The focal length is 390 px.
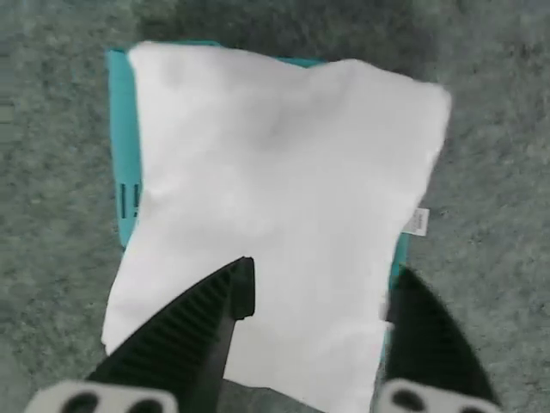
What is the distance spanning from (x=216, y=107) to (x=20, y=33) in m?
0.115

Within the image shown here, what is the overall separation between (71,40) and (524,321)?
29.6 cm

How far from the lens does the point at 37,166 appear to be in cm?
20.6

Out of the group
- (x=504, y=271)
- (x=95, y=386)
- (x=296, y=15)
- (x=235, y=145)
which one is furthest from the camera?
(x=504, y=271)

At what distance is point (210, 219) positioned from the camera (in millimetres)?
176

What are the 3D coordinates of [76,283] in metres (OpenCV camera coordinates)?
(-0.118, 0.044, 0.222)

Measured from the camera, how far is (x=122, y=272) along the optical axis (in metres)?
0.181

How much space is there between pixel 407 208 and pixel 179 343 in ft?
0.389

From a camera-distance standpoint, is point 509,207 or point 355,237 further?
point 509,207

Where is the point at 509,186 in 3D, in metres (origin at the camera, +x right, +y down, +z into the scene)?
(0.126, -0.011, 0.216)

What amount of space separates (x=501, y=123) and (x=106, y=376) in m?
0.216

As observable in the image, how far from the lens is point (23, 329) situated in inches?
8.99

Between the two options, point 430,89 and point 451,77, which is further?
point 451,77

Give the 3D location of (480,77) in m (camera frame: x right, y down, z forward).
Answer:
(0.103, -0.067, 0.204)

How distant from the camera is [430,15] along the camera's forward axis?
0.196m

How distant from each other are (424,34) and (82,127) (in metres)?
0.183

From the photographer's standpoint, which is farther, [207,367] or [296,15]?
[296,15]

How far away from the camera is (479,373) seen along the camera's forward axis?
0.271ft

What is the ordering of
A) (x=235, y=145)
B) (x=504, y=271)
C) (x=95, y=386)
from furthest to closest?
(x=504, y=271), (x=235, y=145), (x=95, y=386)

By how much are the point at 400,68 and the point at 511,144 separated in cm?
7.4

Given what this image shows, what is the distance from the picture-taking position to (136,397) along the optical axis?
0.239ft

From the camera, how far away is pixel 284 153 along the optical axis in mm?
172

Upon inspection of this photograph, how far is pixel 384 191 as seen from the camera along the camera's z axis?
0.566 feet
